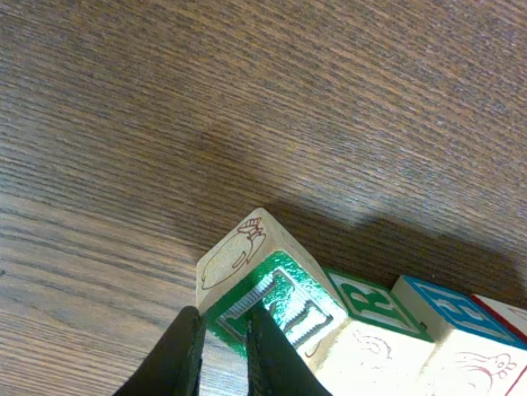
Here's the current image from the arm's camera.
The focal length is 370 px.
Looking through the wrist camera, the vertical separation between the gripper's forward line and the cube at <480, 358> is 0.017 m down.
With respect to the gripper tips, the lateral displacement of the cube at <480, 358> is 0.075 m to the right.
